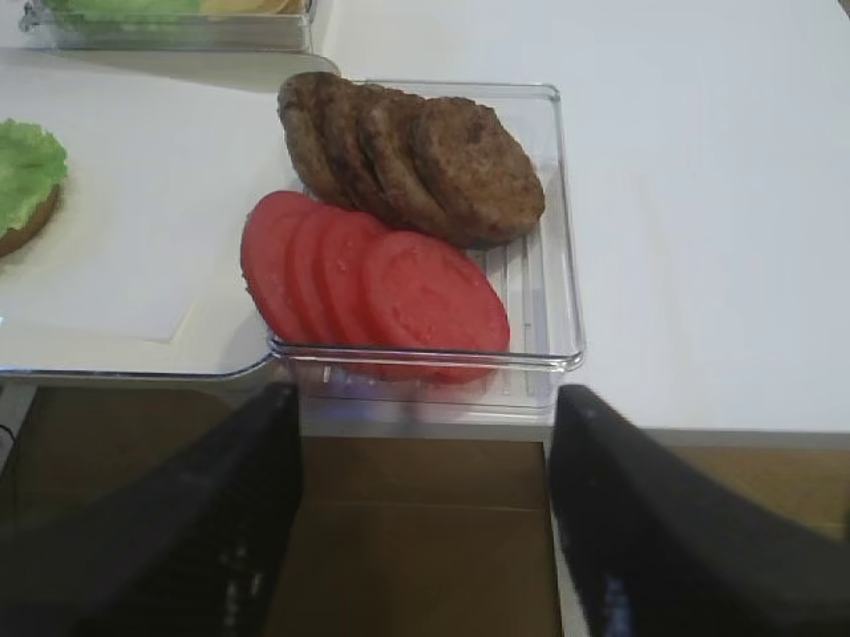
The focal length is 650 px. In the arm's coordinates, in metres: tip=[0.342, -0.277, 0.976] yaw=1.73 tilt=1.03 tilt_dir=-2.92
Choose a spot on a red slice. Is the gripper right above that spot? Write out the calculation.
Red slice: pixel (270, 226)
Spot straight below the gripper: (460, 616)
Offset right in the picture ≈ -0.077 m
Offset up in the picture ≈ 0.140 m
Picture right, in the arm's axes = (cos(yaw), sin(yaw)) = (cos(1.73), sin(1.73)) = (-0.159, 0.987)
Picture up, in the arm's axes = (-sin(yaw), cos(yaw)) = (-0.987, -0.159)
Move = offset right * picture right + offset up * picture up = -0.077 * (-0.159, 0.987) + 0.140 * (-0.987, -0.159) = (-0.126, -0.098) m
Target = tip + move = (0.342, -0.277) + (-0.126, -0.098) = (0.216, -0.375) m
Length of the move = sqrt((-0.126)^2 + (-0.098)^2) = 0.160 m
Lined up (within 0.02 m)? 0.160 >= 0.02, so no
